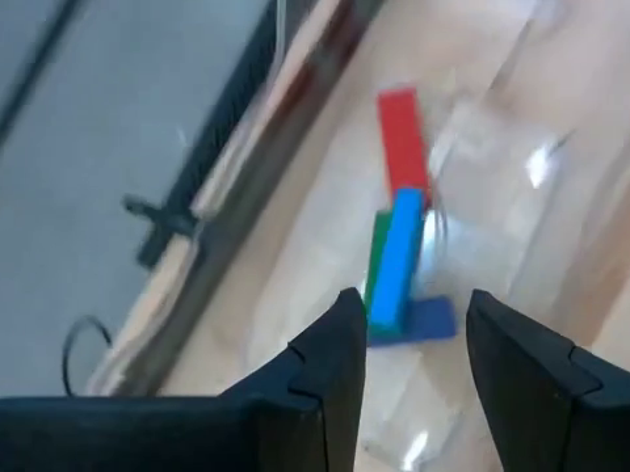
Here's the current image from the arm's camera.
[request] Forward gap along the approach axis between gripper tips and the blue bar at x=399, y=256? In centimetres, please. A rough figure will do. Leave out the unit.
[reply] 10
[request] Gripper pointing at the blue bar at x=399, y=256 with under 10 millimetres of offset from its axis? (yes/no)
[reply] no
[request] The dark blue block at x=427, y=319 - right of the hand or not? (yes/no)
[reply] yes
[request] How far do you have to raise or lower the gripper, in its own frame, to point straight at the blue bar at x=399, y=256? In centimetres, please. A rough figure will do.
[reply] down 3
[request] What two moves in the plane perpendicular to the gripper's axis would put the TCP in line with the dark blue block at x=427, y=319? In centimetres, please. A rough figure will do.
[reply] right 2 and down 7
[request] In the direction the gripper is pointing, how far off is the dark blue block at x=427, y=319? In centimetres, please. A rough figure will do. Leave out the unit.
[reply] 12
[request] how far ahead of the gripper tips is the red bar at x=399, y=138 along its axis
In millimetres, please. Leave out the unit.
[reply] 168
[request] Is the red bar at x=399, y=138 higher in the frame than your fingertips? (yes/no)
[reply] yes
